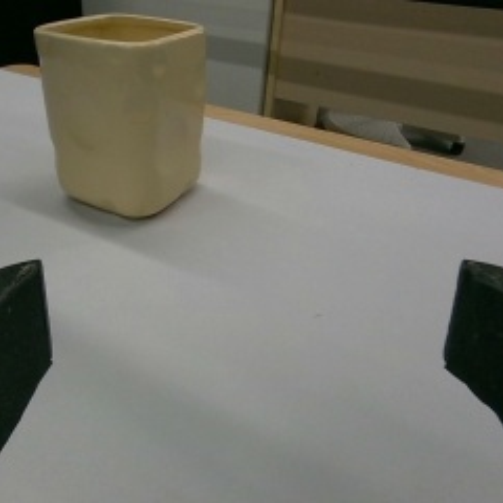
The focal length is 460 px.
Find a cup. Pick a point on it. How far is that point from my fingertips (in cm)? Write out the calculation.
Where the fingertips would meet: pixel (242, 277), depth ≈ 11.2 cm
Cup: pixel (122, 110), depth ≈ 25.3 cm
Forward = object depth − fingertip depth = 25.3 − 11.2 = 14.1 cm
Right of the fingertips ≈ -5.6 cm
Down from the fingertips ≈ -8.5 cm
Total distance = √(forward² + right² + down²) = √(14.1² + (-5.6)² + (-8.5)²) = 17.4 cm
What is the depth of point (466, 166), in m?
0.446
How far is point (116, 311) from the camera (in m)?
0.234
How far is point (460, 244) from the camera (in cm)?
29.5
